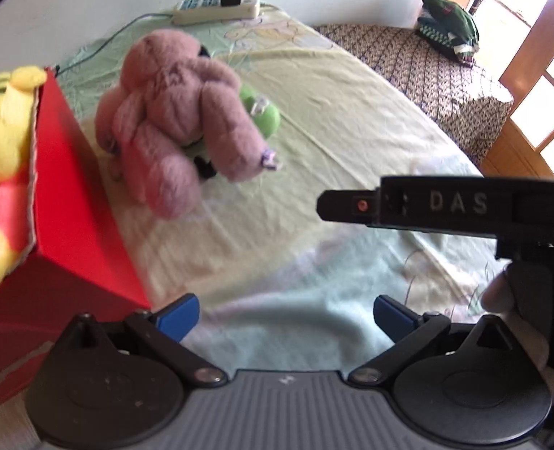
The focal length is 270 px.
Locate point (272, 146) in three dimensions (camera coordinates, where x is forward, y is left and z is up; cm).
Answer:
(26.0, 0.5, 7.8)

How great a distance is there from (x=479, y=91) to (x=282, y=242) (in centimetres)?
92.0

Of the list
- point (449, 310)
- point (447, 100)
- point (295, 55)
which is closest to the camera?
point (449, 310)

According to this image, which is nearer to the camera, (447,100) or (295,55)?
(295,55)

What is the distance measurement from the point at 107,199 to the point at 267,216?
0.517 ft

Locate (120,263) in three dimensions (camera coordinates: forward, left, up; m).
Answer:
(0.171, 0.114, -0.027)

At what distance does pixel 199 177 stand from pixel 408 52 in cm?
81.2

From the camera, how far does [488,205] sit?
0.195ft

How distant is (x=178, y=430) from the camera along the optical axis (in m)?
0.039

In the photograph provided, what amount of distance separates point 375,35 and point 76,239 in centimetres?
93.7

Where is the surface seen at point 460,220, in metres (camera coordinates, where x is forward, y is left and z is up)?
(0.067, -0.055, 0.002)

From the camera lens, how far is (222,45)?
349 mm

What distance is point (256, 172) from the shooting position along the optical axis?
0.174 meters

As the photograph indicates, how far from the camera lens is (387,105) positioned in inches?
12.11

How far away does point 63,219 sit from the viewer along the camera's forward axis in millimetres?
105

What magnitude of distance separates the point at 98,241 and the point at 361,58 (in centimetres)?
70.8

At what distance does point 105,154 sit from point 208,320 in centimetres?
20.9

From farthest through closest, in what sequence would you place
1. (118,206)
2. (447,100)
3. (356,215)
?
(447,100), (118,206), (356,215)

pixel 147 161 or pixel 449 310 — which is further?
pixel 449 310

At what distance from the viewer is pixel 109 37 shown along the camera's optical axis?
1.236ft

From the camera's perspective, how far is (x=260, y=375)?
6.0cm

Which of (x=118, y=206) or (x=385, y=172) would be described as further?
(x=385, y=172)

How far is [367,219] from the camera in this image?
0.422 ft
